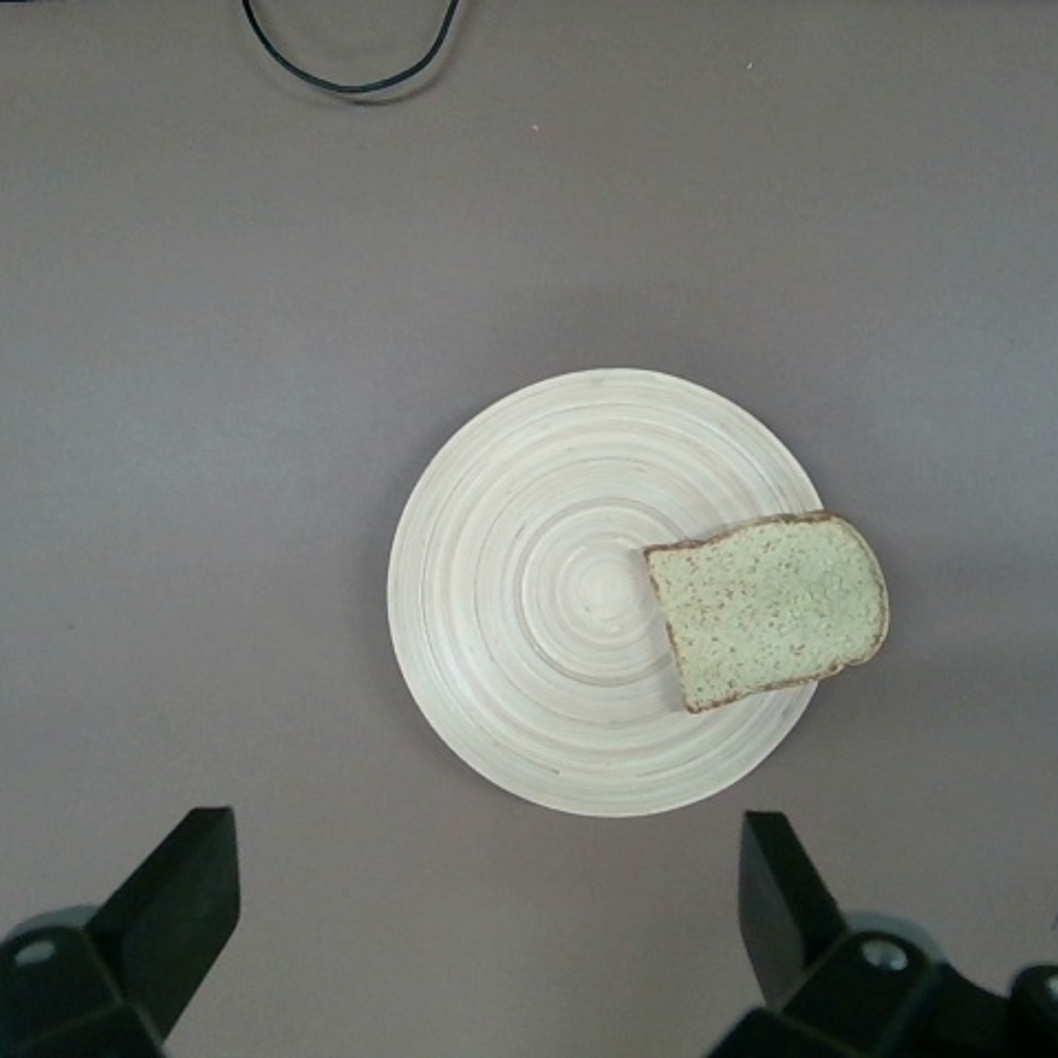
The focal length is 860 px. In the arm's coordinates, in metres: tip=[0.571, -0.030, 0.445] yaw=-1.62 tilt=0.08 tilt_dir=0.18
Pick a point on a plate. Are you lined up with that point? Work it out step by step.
Plate: pixel (527, 633)
Spot straight below the gripper: (541, 621)
Gap right in the picture ≈ -0.010 m
Gap up in the picture ≈ -0.008 m
Picture right, in the arm's axes = (cos(yaw), sin(yaw)) = (cos(-1.62), sin(-1.62)) = (-0.049, -0.999)
Picture up, in the arm's axes = (-sin(yaw), cos(yaw)) = (0.999, -0.049)
Move = gap right × picture right + gap up × picture up = -0.010 × (-0.049, -0.999) + (-0.008) × (0.999, -0.049) = (-0.008, 0.010) m
New position = tip + move = (0.571, -0.030) + (-0.008, 0.010) = (0.563, -0.020) m
Distance to move = √((-0.008)² + 0.010²) = 0.013 m
Lined up (within 0.02 m)? 0.013 < 0.02, so yes
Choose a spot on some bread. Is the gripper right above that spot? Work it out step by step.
Bread: pixel (772, 605)
Spot straight below the gripper: (541, 621)
Gap right in the picture ≈ 0.153 m
Gap up in the picture ≈ 0.014 m
Picture right, in the arm's axes = (cos(yaw), sin(yaw)) = (cos(-1.62), sin(-1.62)) = (-0.049, -0.999)
Picture up, in the arm's axes = (-sin(yaw), cos(yaw)) = (0.999, -0.049)
Move = gap right × picture right + gap up × picture up = 0.153 × (-0.049, -0.999) + 0.014 × (0.999, -0.049) = (0.006, -0.154) m
New position = tip + move = (0.571, -0.030) + (0.006, -0.154) = (0.577, -0.184) m
Distance to move = √(0.006² + (-0.154)²) = 0.154 m
Lined up (within 0.02 m)? 0.154 ≥ 0.02, so no
